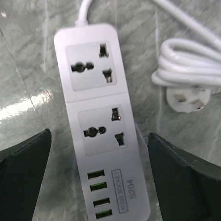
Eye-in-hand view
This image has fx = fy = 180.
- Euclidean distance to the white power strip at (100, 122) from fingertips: 1.5 cm
